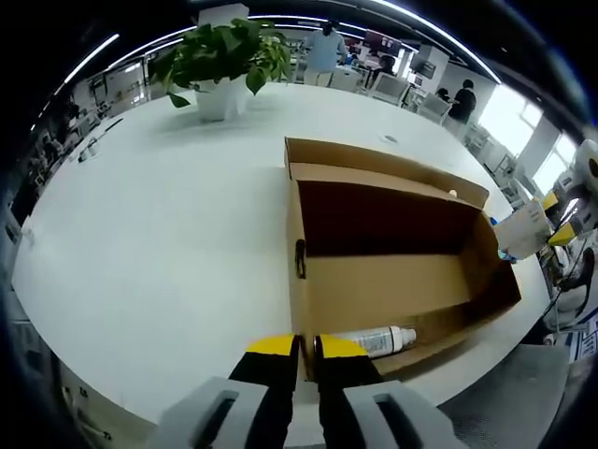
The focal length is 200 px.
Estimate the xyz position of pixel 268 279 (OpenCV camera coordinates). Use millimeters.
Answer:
(-43, 38, 208)

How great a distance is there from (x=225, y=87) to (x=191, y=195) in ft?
0.996

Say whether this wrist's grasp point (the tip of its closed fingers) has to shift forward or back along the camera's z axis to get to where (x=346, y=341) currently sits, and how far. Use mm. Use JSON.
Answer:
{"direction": "back", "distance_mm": 32}

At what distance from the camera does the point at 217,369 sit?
0.481 feet

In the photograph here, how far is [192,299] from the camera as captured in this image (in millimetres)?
179

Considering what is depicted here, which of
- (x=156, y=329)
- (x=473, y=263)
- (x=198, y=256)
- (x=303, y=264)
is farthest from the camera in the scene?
(x=473, y=263)

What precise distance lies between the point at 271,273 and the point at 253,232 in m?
0.059

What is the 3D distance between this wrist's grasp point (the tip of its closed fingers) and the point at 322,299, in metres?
0.078

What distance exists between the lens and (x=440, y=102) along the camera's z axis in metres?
1.840

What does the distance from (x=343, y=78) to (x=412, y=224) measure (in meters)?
2.967

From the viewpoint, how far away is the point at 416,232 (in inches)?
9.39

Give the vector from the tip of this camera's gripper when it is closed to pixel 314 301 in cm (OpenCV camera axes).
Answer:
(0.9, 0.9, 7.3)

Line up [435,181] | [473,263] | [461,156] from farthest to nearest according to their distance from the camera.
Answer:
[461,156] → [435,181] → [473,263]

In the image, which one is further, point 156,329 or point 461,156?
point 461,156

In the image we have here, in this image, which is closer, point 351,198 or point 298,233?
point 298,233

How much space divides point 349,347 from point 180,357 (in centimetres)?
17.2

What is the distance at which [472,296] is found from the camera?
226mm

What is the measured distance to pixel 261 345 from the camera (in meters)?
0.088

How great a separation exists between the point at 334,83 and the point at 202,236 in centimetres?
299.4

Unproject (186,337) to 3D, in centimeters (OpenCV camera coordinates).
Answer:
(-12.5, 9.5, 15.6)

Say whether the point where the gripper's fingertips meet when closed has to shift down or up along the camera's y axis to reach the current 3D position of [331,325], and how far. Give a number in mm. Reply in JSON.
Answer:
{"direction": "down", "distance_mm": 31}

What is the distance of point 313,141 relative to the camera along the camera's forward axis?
0.281 m

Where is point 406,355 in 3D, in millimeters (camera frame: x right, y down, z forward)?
(92, 104, 146)

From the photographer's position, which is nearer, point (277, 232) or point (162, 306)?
point (162, 306)

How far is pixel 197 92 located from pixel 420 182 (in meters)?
0.553

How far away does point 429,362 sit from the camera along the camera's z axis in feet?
0.570

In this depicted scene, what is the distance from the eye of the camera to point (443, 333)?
0.191 meters
